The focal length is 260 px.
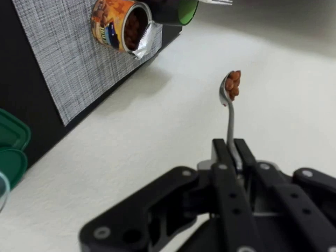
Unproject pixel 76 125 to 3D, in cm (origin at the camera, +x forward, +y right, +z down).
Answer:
(48.3, -16.8, -0.1)

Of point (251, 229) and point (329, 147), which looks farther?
point (329, 147)

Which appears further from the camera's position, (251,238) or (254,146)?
(254,146)

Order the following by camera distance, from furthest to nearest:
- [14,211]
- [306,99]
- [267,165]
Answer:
1. [306,99]
2. [14,211]
3. [267,165]

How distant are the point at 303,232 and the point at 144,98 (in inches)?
18.88

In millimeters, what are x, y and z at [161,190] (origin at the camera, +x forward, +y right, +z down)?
(106, -2, 27)

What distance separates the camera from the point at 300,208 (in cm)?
8.8

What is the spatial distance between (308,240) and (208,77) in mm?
543

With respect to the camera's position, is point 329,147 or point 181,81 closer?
point 329,147

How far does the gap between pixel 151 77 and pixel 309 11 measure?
0.613 meters

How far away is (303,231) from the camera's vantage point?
7.6cm

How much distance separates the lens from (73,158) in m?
0.439

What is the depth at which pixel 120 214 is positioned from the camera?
0.306ft

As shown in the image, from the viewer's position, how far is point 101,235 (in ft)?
0.273

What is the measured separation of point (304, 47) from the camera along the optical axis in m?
0.682

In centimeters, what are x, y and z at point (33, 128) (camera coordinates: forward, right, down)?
(39.7, -20.1, 0.4)

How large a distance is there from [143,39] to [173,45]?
0.259 m

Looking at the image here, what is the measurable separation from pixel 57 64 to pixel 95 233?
0.355 m

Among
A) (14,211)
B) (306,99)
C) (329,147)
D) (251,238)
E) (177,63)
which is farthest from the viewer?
(177,63)

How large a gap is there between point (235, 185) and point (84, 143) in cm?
39.6

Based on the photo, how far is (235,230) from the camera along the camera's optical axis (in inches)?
2.97

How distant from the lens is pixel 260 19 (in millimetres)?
785

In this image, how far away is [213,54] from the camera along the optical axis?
2.158 feet
